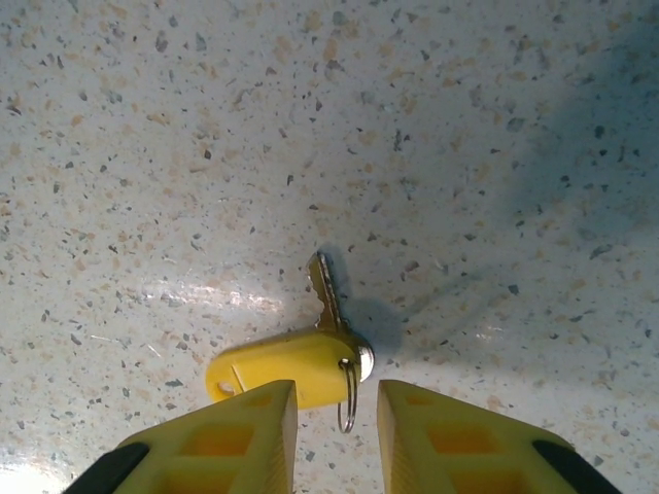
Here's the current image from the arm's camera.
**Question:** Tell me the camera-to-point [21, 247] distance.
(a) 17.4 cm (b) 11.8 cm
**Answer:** (b) 11.8 cm

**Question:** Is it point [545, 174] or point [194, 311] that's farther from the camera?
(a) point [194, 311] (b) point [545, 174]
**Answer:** (a) point [194, 311]

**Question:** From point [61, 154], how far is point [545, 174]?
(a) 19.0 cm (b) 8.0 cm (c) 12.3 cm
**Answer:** (c) 12.3 cm

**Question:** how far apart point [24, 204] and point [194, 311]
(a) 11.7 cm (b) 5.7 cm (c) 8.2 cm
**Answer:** (b) 5.7 cm

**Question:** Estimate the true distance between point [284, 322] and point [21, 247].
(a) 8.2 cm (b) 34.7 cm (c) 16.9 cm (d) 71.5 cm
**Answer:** (a) 8.2 cm

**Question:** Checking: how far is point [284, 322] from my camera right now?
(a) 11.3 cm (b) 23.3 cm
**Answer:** (a) 11.3 cm

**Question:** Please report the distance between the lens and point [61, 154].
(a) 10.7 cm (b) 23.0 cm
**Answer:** (a) 10.7 cm

